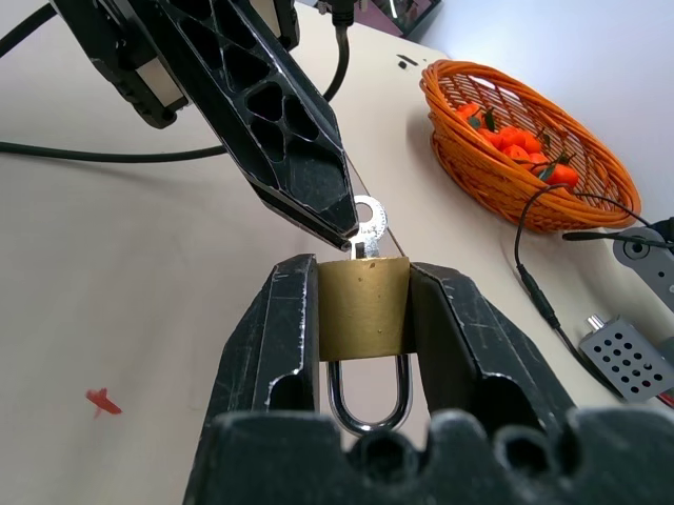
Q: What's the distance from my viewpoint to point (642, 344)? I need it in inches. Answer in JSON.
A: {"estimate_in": 13.0}
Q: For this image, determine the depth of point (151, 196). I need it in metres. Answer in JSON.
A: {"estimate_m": 0.260}
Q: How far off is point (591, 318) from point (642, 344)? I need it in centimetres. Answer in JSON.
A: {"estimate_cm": 4.2}
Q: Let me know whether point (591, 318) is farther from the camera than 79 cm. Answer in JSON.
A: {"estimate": false}
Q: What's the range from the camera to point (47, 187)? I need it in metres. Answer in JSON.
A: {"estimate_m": 0.232}
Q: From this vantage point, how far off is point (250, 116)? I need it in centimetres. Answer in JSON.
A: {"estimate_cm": 9.7}
